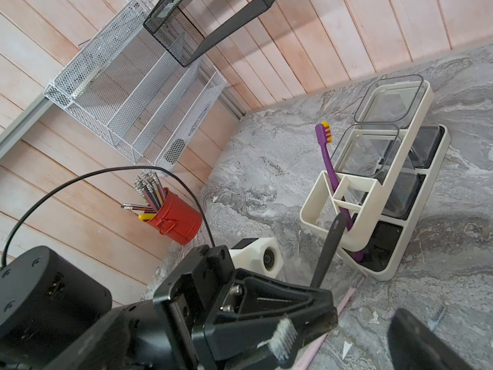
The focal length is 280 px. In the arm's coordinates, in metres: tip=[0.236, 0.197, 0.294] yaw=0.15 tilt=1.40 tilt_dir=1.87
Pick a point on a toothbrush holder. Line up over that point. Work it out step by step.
Toothbrush holder: at (321, 192)
Spot straight below the gripper: below the image
Offset right in the image ≈ -0.041 m
Offset up in the image ≈ 0.231 m
Image right, in the arm's axes = (cos(yaw), sin(yaw)) = (cos(0.15), sin(0.15)) = (0.989, 0.149)
Image up, in the arm's axes = (-sin(yaw), cos(yaw)) = (-0.149, 0.989)
Move = offset right × image right + offset up × image up = -0.041 × (0.989, 0.149) + 0.231 × (-0.149, 0.989) = (-0.075, 0.222) m
Goal = tip + move = (0.236, 0.197) + (-0.075, 0.222) = (0.161, 0.419) m
Distance to move = √((-0.075)² + 0.222²) = 0.234 m
Lined up before moving (within 0.02 m)? 0.234 ≥ 0.02, so no
